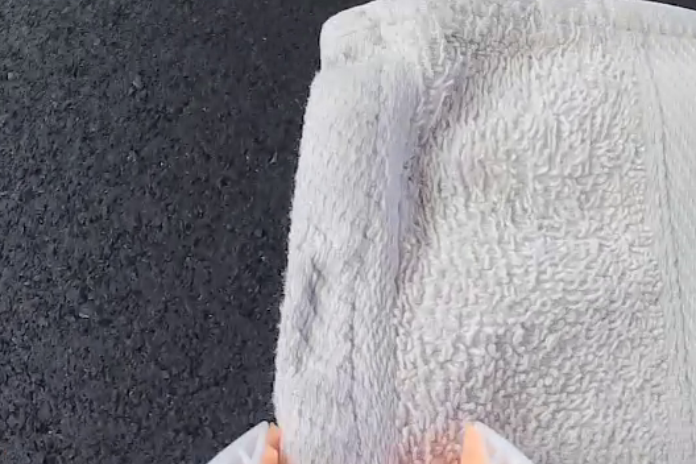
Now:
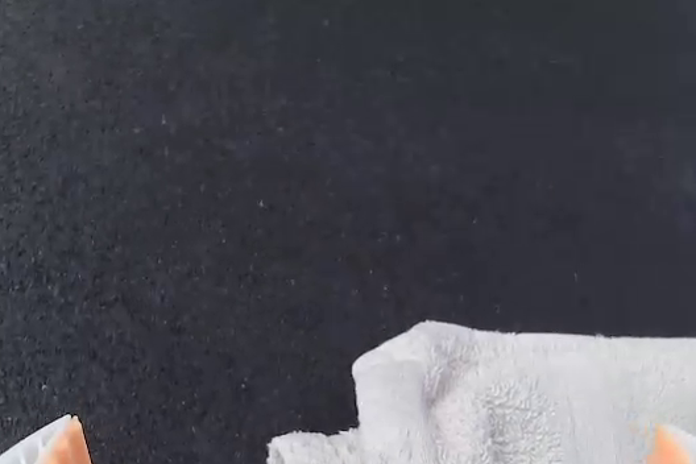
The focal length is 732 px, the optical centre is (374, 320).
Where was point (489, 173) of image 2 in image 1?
out of view
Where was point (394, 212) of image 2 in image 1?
out of view
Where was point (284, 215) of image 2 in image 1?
out of view
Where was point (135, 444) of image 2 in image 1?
out of view
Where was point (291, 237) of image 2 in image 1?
out of view
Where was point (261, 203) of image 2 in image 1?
out of view
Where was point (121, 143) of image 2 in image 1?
out of view
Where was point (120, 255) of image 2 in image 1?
out of view
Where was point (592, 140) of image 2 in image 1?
out of view
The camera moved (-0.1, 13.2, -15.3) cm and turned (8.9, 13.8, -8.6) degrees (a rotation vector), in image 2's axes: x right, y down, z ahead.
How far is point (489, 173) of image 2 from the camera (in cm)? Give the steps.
In image 1: out of view, so can't triangulate
Depth ≈ 25.4 cm
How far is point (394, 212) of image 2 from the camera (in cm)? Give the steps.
In image 1: out of view, so can't triangulate
Depth ≈ 24.0 cm
